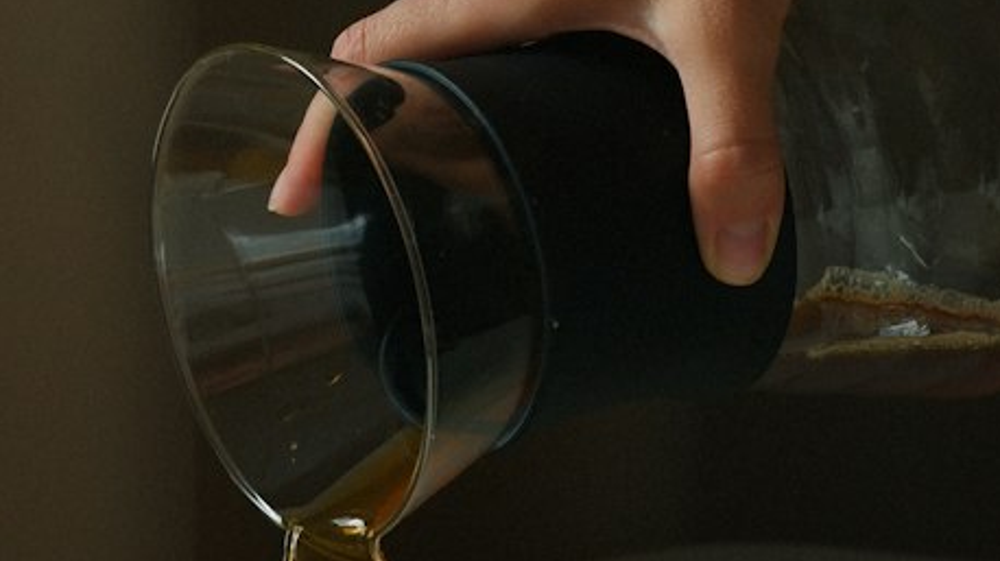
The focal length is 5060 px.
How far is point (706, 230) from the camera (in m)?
1.024
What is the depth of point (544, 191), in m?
1.024
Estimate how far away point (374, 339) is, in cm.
109.5
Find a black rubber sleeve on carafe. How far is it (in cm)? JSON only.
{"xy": [616, 228], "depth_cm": 102.9}
